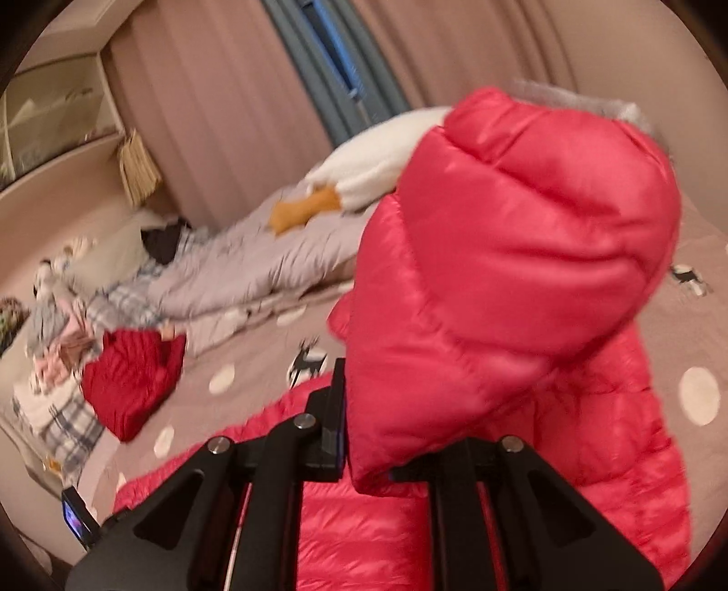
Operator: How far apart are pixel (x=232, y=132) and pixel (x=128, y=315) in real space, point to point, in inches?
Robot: 38
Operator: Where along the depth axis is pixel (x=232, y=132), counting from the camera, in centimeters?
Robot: 108
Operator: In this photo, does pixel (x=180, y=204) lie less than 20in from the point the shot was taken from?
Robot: No.
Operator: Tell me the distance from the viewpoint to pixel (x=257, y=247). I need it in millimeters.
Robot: 792
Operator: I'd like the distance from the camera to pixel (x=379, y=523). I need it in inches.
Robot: 6
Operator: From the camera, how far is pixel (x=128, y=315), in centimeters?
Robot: 73
